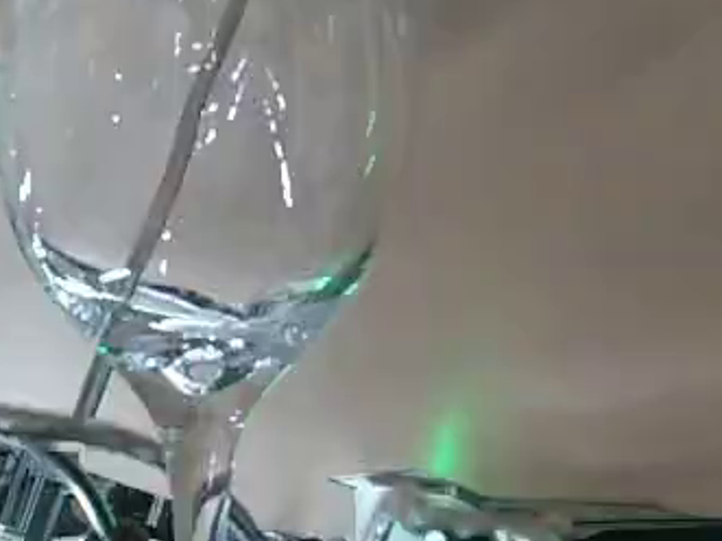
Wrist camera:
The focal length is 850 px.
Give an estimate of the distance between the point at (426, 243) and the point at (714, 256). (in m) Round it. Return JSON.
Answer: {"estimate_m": 0.16}
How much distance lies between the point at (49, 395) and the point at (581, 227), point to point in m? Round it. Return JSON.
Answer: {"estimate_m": 0.83}
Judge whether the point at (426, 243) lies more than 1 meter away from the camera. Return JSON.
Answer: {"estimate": false}
